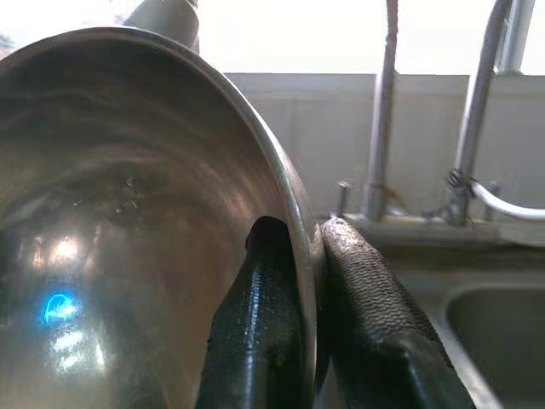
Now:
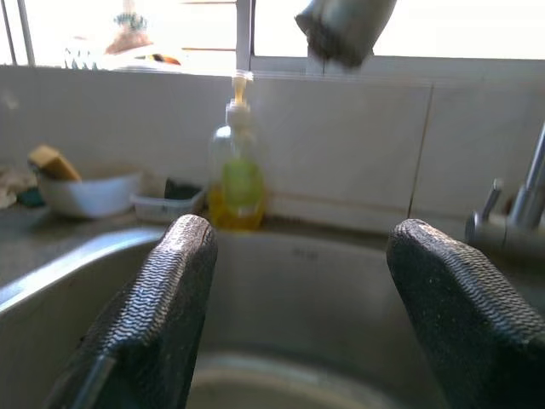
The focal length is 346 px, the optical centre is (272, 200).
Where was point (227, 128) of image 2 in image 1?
hidden
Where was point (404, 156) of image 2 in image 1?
hidden
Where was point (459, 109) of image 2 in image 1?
[321, 119]
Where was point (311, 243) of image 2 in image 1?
hidden
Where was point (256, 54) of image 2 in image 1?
hidden
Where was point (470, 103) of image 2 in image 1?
[330, 113]
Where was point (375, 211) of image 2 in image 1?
hidden
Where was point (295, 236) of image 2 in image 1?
hidden
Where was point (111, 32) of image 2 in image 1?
out of view
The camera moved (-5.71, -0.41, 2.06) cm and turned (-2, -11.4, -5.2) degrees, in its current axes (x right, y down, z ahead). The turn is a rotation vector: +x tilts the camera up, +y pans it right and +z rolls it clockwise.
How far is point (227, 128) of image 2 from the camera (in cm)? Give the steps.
Same point in image 1: hidden, so can't triangulate
Estimated depth ≈ 42.1 cm
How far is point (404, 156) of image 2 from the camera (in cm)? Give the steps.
Same point in image 1: hidden, so can't triangulate
Estimated depth ≈ 42.7 cm
